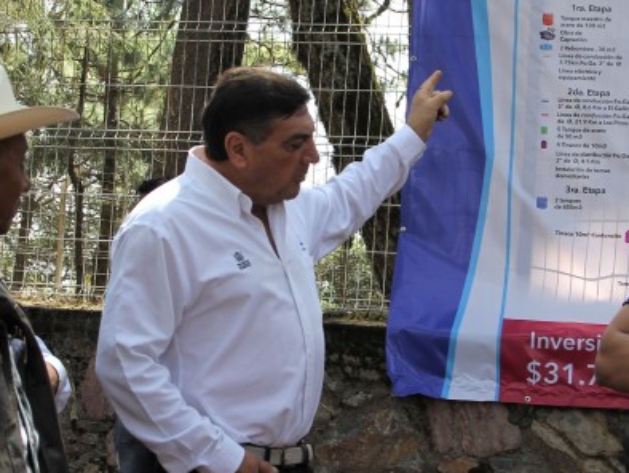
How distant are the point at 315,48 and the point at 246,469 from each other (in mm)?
3408

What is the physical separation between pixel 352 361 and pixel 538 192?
120cm

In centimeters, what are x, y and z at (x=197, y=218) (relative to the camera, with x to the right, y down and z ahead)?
(-32, -5, 348)

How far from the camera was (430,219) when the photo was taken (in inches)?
235

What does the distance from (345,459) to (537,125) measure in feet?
6.00

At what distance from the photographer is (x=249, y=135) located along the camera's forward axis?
355cm

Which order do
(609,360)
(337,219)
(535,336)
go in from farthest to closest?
(535,336)
(337,219)
(609,360)

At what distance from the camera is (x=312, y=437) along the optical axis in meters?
6.02

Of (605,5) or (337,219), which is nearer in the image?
(337,219)

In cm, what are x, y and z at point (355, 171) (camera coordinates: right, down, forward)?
(14, -22, 420)

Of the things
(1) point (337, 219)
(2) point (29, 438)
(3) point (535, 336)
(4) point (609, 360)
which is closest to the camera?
(2) point (29, 438)

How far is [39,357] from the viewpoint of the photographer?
2778mm

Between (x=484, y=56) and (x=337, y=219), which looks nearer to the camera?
(x=337, y=219)

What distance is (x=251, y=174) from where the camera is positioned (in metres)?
3.55

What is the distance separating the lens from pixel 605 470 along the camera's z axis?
5801 millimetres

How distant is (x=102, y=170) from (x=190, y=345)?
10.5ft

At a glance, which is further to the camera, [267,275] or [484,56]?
[484,56]

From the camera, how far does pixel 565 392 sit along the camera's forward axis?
5780mm

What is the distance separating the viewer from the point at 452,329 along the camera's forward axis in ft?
19.2

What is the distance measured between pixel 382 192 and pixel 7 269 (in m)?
3.09

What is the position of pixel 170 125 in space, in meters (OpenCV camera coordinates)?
(-0.74, -0.57, 6.42)

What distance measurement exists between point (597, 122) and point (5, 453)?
405cm

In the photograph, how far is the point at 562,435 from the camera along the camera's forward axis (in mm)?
5838
